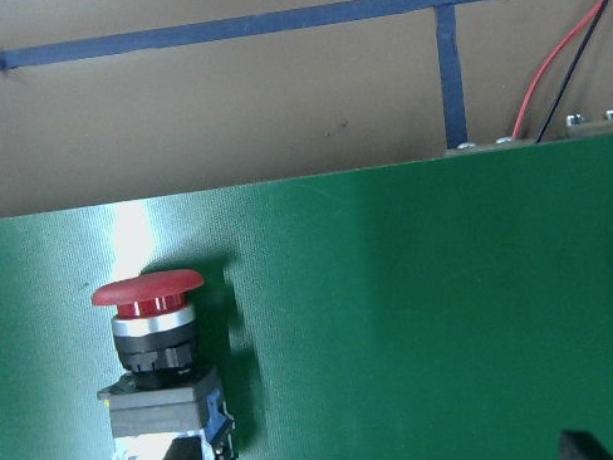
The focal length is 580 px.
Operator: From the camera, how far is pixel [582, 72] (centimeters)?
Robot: 27.7 centimeters
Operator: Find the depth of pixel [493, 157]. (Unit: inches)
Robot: 8.5 inches
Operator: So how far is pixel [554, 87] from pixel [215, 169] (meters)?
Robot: 0.173 meters
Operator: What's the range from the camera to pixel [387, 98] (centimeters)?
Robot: 29.1 centimeters
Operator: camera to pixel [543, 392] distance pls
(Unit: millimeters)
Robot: 214 millimeters
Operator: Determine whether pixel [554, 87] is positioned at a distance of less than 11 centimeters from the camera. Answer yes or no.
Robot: no
